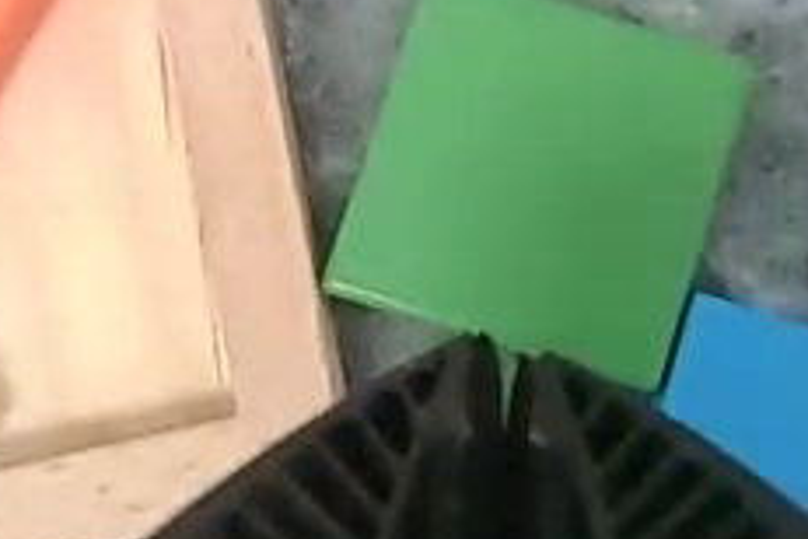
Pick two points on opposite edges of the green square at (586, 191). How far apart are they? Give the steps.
Physical size ≈ 3.5 cm
Edge pixels: (378, 125), (705, 229)
Size in pixels = √((705 − 378)² + (229 − 125)²) = 343 px
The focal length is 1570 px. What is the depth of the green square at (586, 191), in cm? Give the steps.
Distance from the camera = focal length × physical size ÷ size in pixels = 1570 × 3.5 ÷ 343 = 16.0 cm
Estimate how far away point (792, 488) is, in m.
0.16
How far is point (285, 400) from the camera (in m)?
0.16
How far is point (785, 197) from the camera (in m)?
0.17
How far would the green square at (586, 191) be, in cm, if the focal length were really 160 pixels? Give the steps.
Distance from the camera = focal length × physical size ÷ size in pixels = 160 × 3.5 ÷ 343 = 1.6 cm
